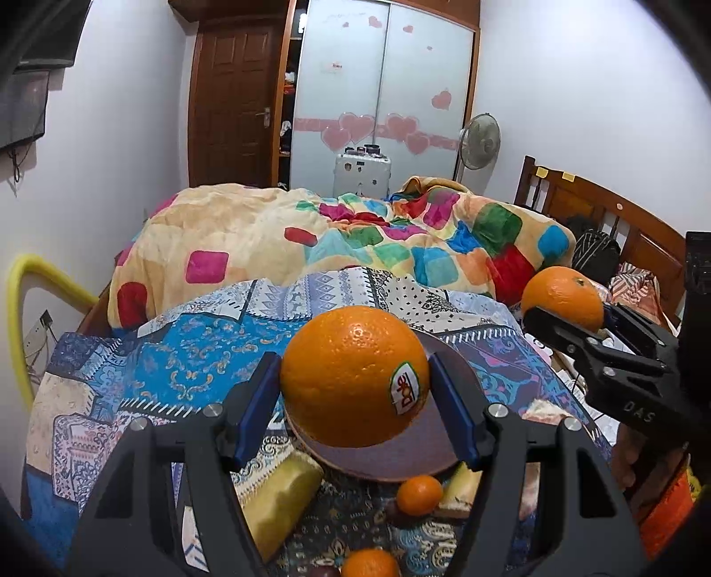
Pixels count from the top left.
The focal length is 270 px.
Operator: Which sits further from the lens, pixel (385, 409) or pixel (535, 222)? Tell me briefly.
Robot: Pixel (535, 222) sits farther back.
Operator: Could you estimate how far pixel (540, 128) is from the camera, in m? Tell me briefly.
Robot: Close to 1.194 m.
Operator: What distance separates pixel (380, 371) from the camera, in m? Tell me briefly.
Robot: That's 0.093 m.
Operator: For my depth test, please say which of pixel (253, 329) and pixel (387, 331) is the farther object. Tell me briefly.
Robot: Pixel (253, 329), it's more distant.
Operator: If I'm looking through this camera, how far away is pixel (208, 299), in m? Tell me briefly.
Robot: Somewhere near 0.430 m.
